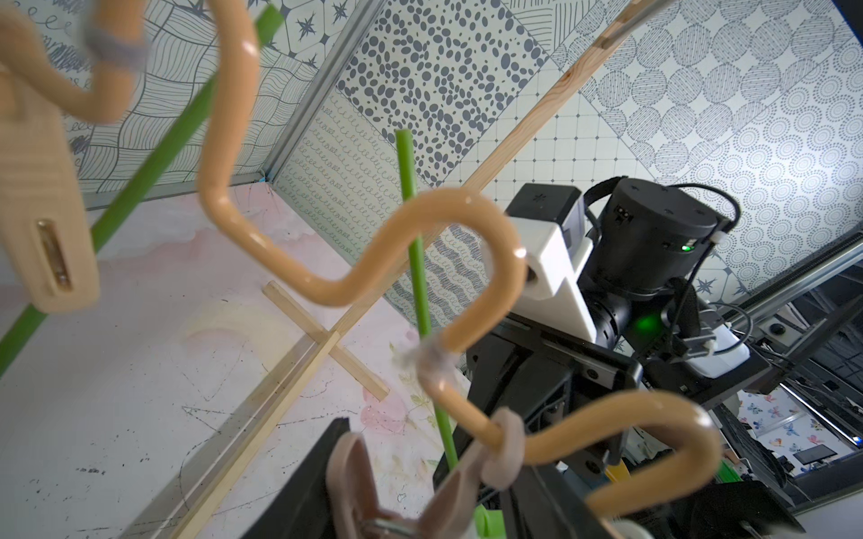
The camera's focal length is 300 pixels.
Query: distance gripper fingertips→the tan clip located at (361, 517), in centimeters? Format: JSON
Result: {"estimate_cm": 2.7}
